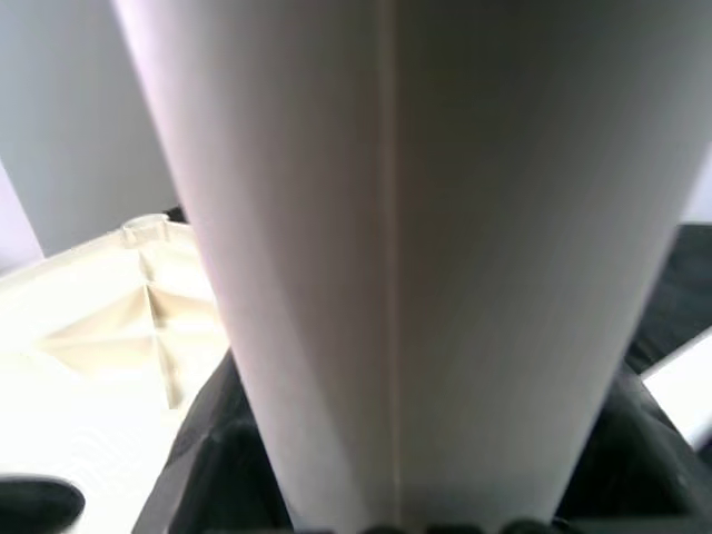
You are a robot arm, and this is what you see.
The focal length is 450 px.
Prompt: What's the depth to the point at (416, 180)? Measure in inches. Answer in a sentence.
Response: The camera sees the point at (416, 180) at a depth of 1.6 inches.

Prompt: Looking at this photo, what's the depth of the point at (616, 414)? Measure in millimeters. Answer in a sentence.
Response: In this image, the depth of the point at (616, 414) is roughly 62 millimeters.

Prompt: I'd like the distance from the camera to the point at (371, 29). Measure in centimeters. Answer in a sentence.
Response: Along the camera's viewing axis, the point at (371, 29) is 3.5 centimeters out.

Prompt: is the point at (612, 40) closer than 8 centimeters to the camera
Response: Yes

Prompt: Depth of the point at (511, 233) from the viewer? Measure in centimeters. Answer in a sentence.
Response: The estimated depth of the point at (511, 233) from the camera is 4.3 centimeters.

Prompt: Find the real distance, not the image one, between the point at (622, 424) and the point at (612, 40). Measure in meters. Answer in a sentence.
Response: The Euclidean distance from the point at (622, 424) to the point at (612, 40) measures 0.050 meters.

